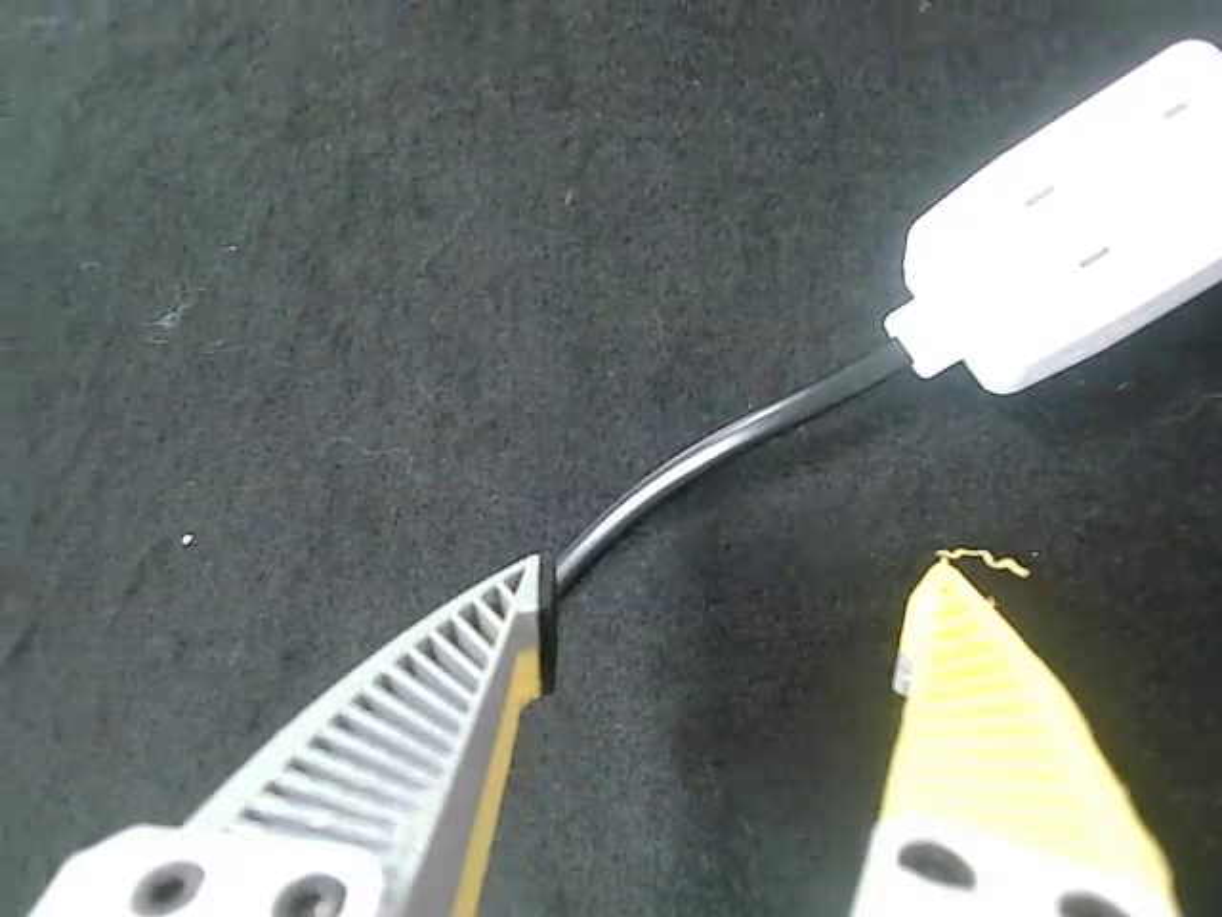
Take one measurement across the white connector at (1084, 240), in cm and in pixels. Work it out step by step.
True size ≈ 3.1 cm
Endpoints: (1023, 143), (1139, 327)
Size in pixels = √((1139 − 1023)² + (327 − 143)²) = 218 px
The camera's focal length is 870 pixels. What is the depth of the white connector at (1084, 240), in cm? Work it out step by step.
Distance = focal length × true size / size in pixels = 870 × 3.1 / 218 = 12.4 cm
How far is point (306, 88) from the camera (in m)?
0.194
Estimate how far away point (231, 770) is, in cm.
16.6
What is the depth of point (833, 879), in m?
0.132
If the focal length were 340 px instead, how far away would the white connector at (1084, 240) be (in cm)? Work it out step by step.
Distance = focal length × true size / size in pixels = 340 × 3.1 / 218 = 4.8 cm
